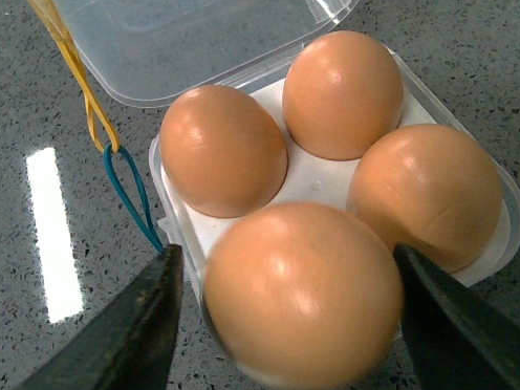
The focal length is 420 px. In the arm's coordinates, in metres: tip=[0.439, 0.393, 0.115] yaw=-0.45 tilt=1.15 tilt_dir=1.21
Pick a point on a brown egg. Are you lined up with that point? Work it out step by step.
Brown egg: pixel (304, 294)
Spot straight below the gripper: (279, 255)
Offset right in the picture ≈ 0.006 m
Offset up in the picture ≈ -0.015 m
Picture right, in the arm's axes = (cos(yaw), sin(yaw)) = (cos(-0.45), sin(-0.45)) = (0.900, -0.435)
Picture up, in the arm's axes = (-sin(yaw), cos(yaw)) = (0.435, 0.900)
Move = offset right × picture right + offset up × picture up = 0.006 × (0.900, -0.435) + (-0.015) × (0.435, 0.900) = (-0.001, -0.016) m
Goal = tip + move = (0.439, 0.393) + (-0.001, -0.016) = (0.438, 0.377) m
Distance to move = √((-0.001)² + (-0.016)²) = 0.016 m
Lined up (within 0.02 m)? 0.016 < 0.02, so yes
